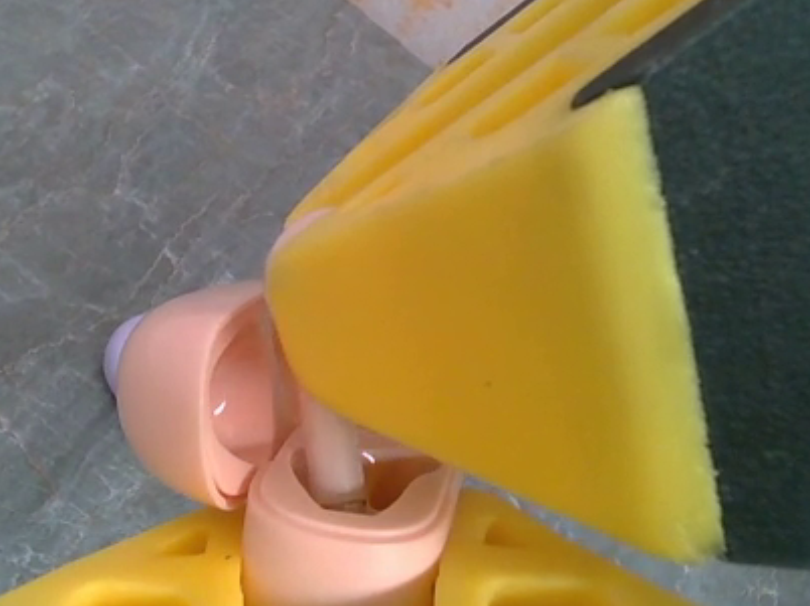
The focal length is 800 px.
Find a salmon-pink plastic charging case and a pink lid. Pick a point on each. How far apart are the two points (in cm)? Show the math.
Salmon-pink plastic charging case: at (339, 582), depth ≈ 7.1 cm
Pink lid: at (204, 383), depth ≈ 7.8 cm
Offset in the image plane ≈ 2.2 cm
Depth offset = 7.8 - 7.1 = 0.7 cm
Straight-line distance = √(offset in the image plane² + depth offset²) = √(2.2² + 0.7²) = 2.3 cm
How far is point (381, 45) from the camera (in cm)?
67.0
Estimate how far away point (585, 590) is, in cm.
7.1
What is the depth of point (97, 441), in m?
0.308
